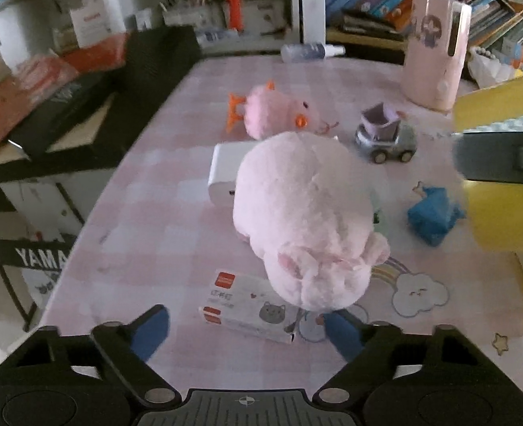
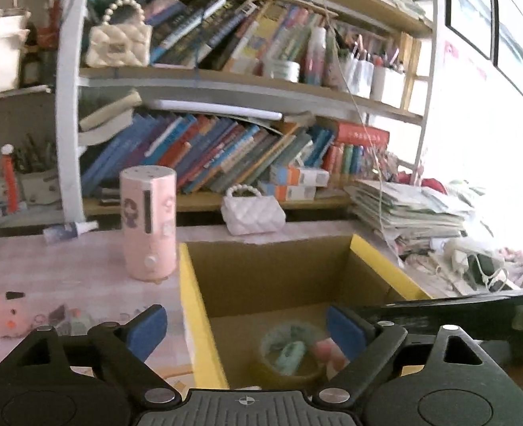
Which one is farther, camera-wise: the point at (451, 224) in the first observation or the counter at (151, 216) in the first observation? counter at (151, 216) in the first observation
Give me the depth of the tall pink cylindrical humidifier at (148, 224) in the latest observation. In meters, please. 0.383
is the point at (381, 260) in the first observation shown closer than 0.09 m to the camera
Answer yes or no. No.
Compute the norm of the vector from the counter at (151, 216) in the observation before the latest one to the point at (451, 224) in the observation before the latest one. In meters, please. 0.231
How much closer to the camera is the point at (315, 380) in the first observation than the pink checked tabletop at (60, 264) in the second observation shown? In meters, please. 0.275
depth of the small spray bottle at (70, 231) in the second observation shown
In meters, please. 0.479
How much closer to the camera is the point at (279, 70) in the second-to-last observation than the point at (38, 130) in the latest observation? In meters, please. 0.195
